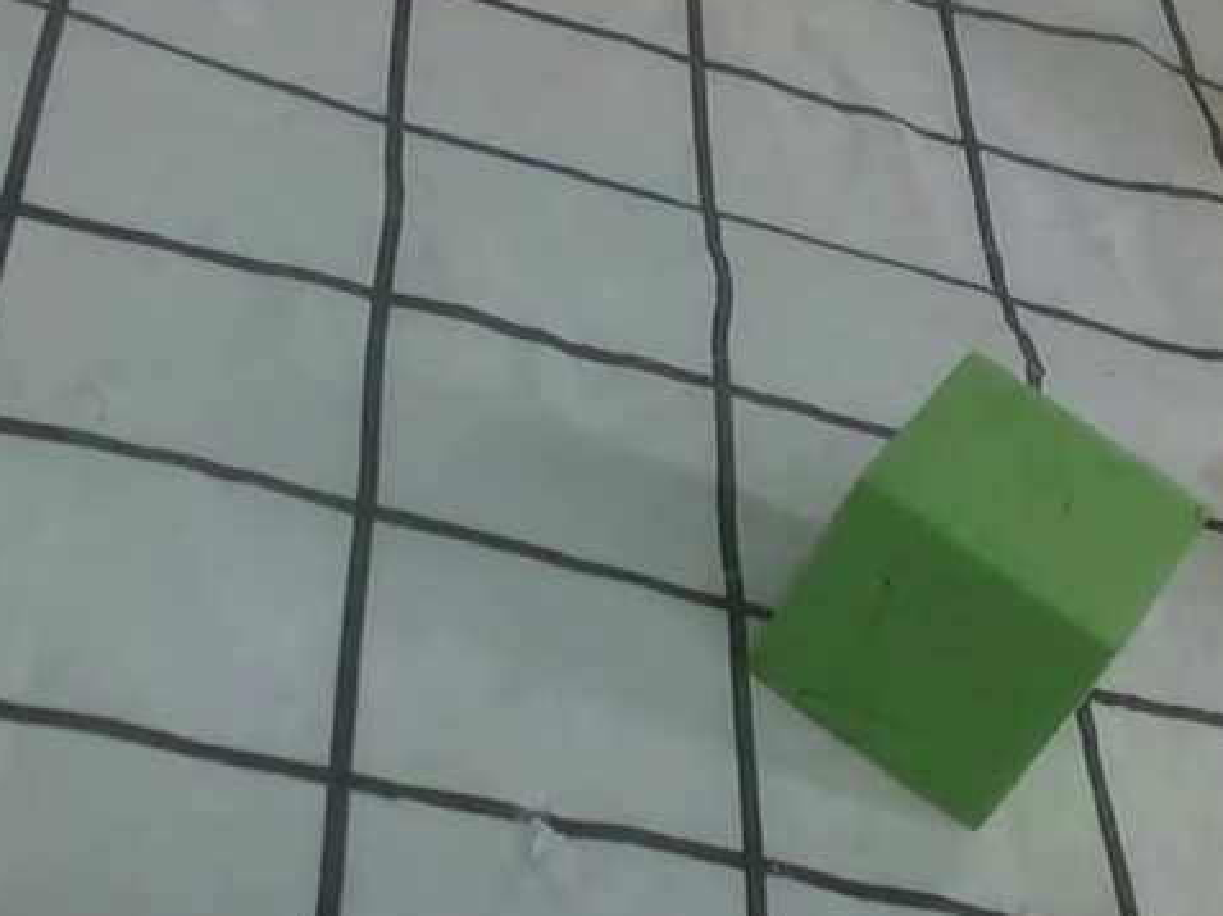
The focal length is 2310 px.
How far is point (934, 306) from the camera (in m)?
0.349
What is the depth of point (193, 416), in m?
0.280
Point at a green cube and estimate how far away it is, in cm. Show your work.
Pixel: (1003, 542)
Edges: (856, 750), (1088, 427)
Size in pixels = sqrt((1088 - 856)**2 + (750 - 427)**2) = 398 px
Real size ~ 4.7 cm
Distance = focal length * real size / size in pixels = 2310 * 4.7 / 398 = 27.3 cm
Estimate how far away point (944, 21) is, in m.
0.409
